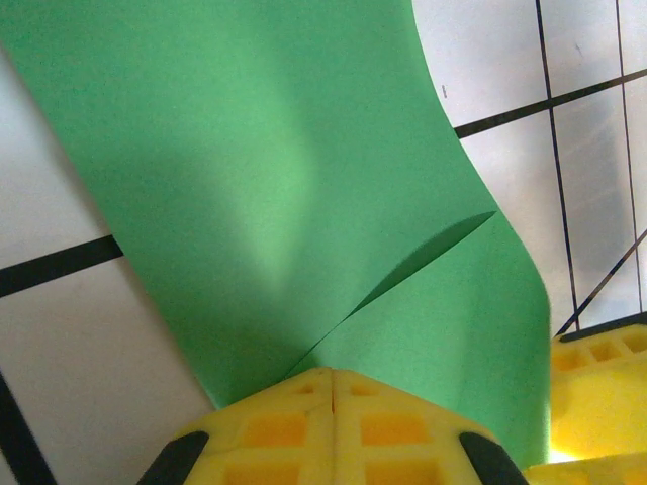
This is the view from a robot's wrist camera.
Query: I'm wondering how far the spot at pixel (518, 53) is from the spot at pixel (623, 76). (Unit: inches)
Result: They're about 5.0 in apart.
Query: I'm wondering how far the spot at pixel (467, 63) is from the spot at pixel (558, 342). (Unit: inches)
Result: They're about 4.3 in apart.
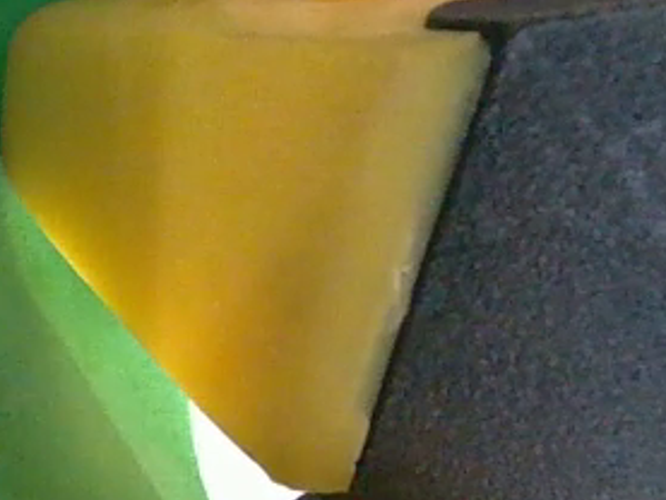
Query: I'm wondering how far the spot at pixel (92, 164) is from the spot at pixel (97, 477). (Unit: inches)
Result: They're about 1.2 in apart.
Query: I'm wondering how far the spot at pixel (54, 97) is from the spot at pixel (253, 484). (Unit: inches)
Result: They're about 2.4 in apart.
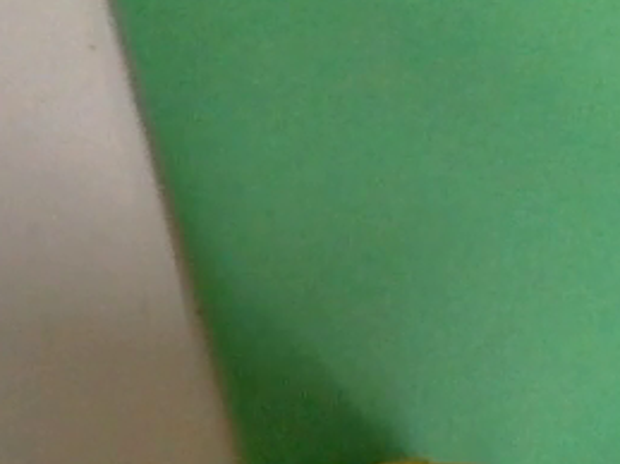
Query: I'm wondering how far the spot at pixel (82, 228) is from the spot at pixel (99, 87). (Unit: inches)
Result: They're about 0.5 in apart.
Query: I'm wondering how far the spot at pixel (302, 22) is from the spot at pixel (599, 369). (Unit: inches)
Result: They're about 2.1 in apart.
